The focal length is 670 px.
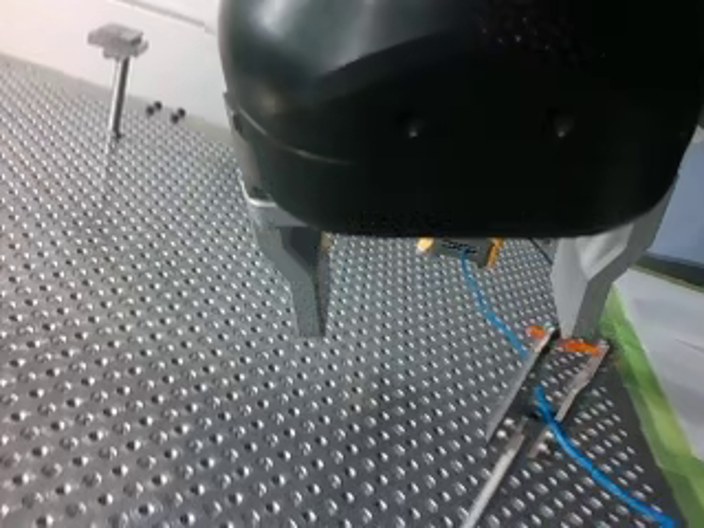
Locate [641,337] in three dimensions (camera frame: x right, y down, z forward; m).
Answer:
(0.312, 0.080, 0.703)

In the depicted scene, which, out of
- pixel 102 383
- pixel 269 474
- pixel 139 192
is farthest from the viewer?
pixel 139 192

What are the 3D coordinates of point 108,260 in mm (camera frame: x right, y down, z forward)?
(-184, -2, 524)

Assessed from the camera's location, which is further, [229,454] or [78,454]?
[229,454]

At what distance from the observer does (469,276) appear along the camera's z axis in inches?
26.50

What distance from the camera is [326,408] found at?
440mm

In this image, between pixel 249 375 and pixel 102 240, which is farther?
pixel 102 240

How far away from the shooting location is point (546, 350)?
0.265 meters

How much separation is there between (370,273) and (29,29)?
0.870 metres

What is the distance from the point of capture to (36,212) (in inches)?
21.71

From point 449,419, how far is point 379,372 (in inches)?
2.46

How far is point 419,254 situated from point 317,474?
1.202ft

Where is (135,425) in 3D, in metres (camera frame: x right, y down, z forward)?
(-0.120, 0.090, 0.379)

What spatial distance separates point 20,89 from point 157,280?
1.313 feet

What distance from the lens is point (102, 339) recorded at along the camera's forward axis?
0.437 metres

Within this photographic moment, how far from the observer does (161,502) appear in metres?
0.340

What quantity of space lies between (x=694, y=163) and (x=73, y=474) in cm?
126.1

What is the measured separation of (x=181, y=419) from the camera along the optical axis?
1.293ft

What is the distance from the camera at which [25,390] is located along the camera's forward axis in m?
0.379

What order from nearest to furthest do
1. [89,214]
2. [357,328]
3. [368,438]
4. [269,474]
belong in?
[269,474]
[368,438]
[357,328]
[89,214]

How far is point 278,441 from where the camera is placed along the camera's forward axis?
15.82 inches

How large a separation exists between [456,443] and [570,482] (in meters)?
0.083
